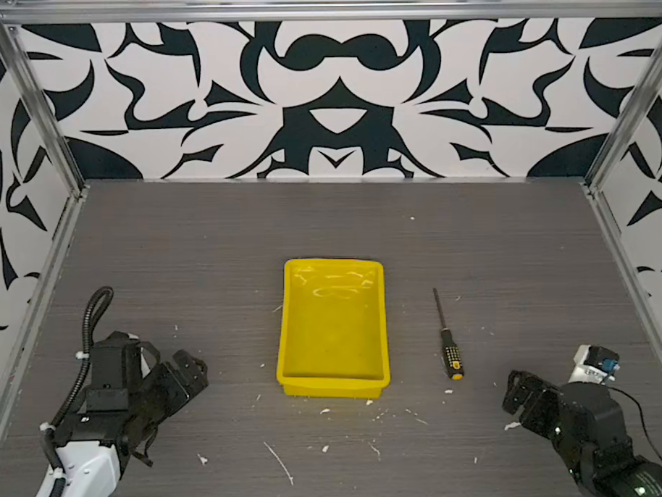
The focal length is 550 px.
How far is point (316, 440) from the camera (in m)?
0.873
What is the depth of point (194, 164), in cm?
125.1
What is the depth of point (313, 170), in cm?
127.0
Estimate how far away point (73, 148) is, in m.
1.215
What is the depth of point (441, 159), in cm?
124.7
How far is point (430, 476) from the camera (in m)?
0.837
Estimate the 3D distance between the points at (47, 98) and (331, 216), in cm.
62.6
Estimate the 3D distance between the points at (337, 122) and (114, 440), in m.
0.785
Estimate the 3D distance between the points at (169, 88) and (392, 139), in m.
0.479
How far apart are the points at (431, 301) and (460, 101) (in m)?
0.424
